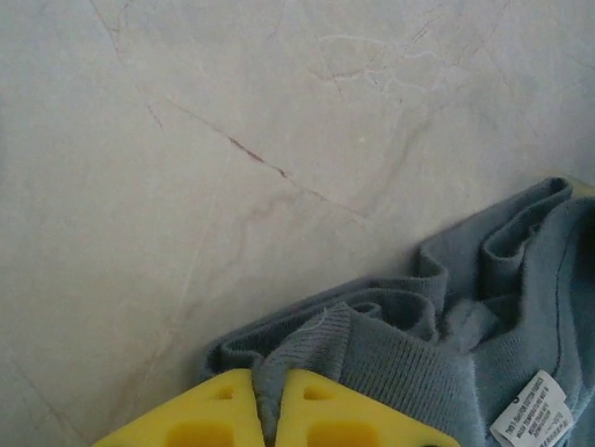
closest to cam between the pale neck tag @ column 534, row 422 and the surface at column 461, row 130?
The pale neck tag @ column 534, row 422
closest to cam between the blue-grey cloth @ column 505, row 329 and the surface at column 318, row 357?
The surface at column 318, row 357
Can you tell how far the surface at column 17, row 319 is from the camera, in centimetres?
Around 7.1 cm
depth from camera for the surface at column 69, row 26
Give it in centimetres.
Around 7.1 cm
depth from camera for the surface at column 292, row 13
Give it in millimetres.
Around 101 mm
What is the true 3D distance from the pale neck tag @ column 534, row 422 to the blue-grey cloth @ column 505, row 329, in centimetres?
Around 2.6 cm
